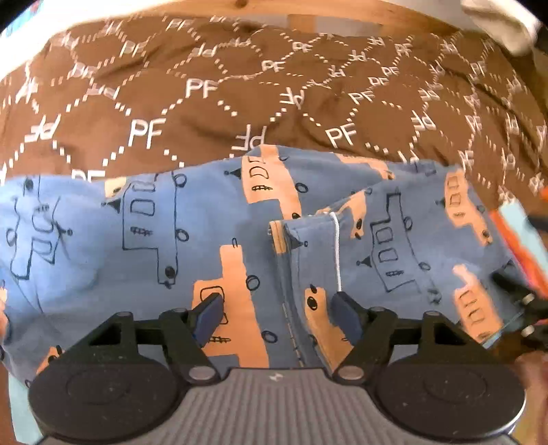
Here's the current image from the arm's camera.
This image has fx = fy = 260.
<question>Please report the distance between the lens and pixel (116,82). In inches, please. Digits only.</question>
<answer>7.3</answer>
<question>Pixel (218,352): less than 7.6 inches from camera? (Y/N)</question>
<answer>Y</answer>
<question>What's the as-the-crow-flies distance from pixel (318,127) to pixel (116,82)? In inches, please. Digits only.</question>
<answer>8.8</answer>
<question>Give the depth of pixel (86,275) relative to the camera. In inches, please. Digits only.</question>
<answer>5.0</answer>
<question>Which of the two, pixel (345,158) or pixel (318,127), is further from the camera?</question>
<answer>pixel (318,127)</answer>
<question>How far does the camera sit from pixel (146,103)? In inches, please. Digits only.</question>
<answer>7.4</answer>
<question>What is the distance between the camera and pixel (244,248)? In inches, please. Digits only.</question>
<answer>6.8</answer>
